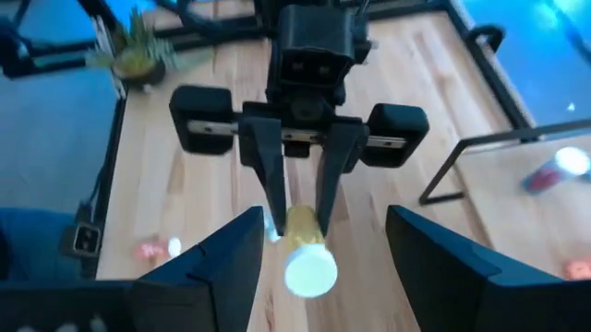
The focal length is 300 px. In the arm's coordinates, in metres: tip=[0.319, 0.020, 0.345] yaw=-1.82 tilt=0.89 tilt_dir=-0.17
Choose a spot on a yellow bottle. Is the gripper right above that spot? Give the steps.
Yellow bottle: pixel (310, 264)
Going straight down, the gripper lands at: (331, 306)
Offset right in the image ≈ -0.010 m
Offset up in the image ≈ -0.011 m, after correcting for the viewing angle (in raw pixels, the point is above the landing spot)
Image right, in the arm's axes = (cos(yaw), sin(yaw)) = (cos(-1.82), sin(-1.82)) = (-0.247, -0.969)
Image up, in the arm's axes = (-sin(yaw), cos(yaw)) = (0.969, -0.247)
Move = offset right * image right + offset up * image up = -0.010 * (-0.247, -0.969) + (-0.011) * (0.969, -0.247) = (-0.008, 0.012) m
New position = tip + move = (0.319, 0.020) + (-0.008, 0.012) = (0.311, 0.032) m
Distance to move = sqrt((-0.008)^2 + 0.012^2) = 0.014 m
Lined up (within 0.02 m)? 0.014 < 0.02, so yes
